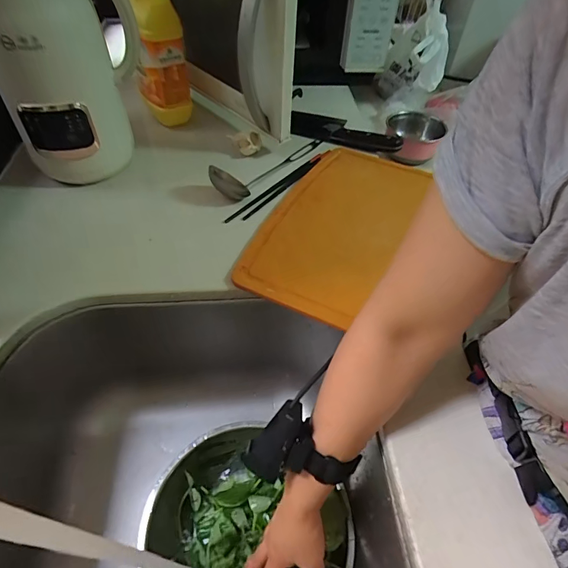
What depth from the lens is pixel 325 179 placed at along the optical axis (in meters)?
0.648

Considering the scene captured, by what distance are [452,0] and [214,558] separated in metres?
1.218

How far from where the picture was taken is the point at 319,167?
26.78 inches

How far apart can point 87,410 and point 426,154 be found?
2.312 ft

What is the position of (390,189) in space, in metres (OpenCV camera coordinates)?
(0.161, -0.144, 0.595)

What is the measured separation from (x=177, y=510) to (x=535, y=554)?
1.320ft

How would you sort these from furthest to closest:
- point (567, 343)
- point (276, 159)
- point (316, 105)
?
point (316, 105) → point (276, 159) → point (567, 343)

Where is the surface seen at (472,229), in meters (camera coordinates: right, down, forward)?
(0.113, -0.032, 0.236)

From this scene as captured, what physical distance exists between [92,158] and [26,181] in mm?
129

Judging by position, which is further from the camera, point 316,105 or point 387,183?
point 316,105

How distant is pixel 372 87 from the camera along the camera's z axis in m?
0.982

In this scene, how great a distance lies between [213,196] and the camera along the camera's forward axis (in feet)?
2.002

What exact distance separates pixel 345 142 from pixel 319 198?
18.8 cm

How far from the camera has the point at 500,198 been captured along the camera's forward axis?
21.9cm

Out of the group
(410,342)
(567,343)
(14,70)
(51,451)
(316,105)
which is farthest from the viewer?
(316,105)

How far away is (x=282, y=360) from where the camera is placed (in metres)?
0.597

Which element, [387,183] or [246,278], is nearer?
[246,278]

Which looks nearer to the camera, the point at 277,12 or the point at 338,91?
the point at 277,12

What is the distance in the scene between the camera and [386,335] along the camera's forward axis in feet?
1.051

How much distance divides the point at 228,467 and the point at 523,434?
0.405 meters

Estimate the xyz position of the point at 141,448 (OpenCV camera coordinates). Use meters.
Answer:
(-0.214, 0.248, 0.592)

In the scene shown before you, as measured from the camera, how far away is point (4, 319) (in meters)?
0.452

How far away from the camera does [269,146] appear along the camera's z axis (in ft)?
2.271
